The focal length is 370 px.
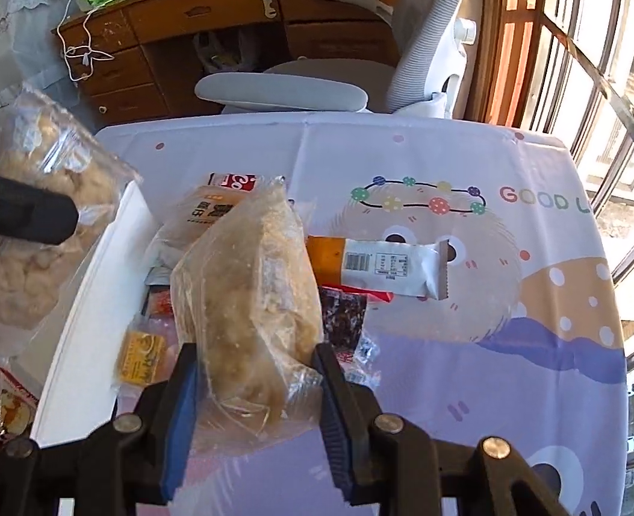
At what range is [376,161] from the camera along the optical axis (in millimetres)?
367

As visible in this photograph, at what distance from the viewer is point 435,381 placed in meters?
0.243

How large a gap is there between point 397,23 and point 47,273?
84.1cm

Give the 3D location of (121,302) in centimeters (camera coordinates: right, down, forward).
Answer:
(-15.1, 3.5, 25.6)

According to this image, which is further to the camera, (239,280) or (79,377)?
(79,377)

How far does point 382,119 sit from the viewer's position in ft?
1.331

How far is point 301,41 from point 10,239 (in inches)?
40.77

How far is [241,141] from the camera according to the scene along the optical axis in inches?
16.07

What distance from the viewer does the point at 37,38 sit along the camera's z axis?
89.6cm

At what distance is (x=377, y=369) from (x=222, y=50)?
1507 mm

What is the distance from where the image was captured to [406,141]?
381 mm

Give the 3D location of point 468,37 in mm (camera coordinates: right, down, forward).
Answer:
(286, -384, 532)

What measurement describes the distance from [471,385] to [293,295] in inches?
7.36

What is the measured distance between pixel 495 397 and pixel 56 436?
0.298m

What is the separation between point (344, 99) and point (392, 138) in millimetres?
96

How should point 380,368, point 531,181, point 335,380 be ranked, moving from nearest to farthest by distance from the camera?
point 335,380, point 380,368, point 531,181

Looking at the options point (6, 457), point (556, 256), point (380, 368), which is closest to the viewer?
point (6, 457)

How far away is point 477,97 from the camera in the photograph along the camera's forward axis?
2.490 ft

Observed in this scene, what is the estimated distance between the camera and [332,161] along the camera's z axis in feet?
1.223

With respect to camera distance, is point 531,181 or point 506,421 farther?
point 531,181

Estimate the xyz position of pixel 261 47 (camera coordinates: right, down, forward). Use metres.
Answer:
(-0.194, -0.847, 1.298)

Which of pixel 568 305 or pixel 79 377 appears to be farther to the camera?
pixel 568 305

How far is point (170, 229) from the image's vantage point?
0.868 ft
